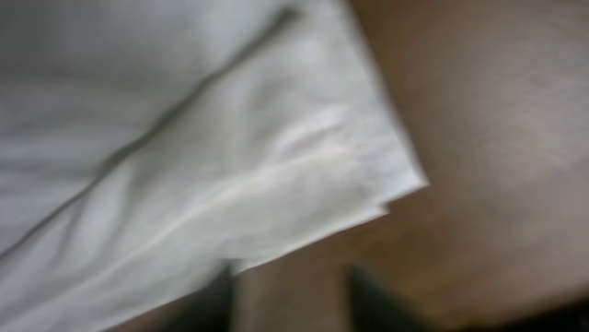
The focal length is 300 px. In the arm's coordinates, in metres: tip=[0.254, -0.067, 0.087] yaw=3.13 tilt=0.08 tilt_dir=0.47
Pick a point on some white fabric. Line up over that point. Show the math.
White fabric: pixel (277, 164)
Spot straight below the gripper: (303, 149)
Gap right in the picture ~ -0.017 m
Gap up in the picture ~ -0.011 m
Picture right, in the arm's axes = (cos(yaw), sin(yaw)) = (cos(3.13), sin(3.13)) = (-1.000, 0.012)
Picture up, in the arm's axes = (-sin(yaw), cos(yaw)) = (-0.012, -1.000)
Move = gap right * picture right + gap up * picture up = -0.017 * (-1.000, 0.012) + (-0.011) * (-0.012, -1.000) = (0.017, 0.011) m
New position = tip + move = (0.254, -0.067) + (0.017, 0.011) = (0.271, -0.056) m
Distance to move = sqrt(0.017**2 + 0.011**2) = 0.02025 m
Lined up before the move (within 0.02 m)? 0.02025 >= 0.02, so no
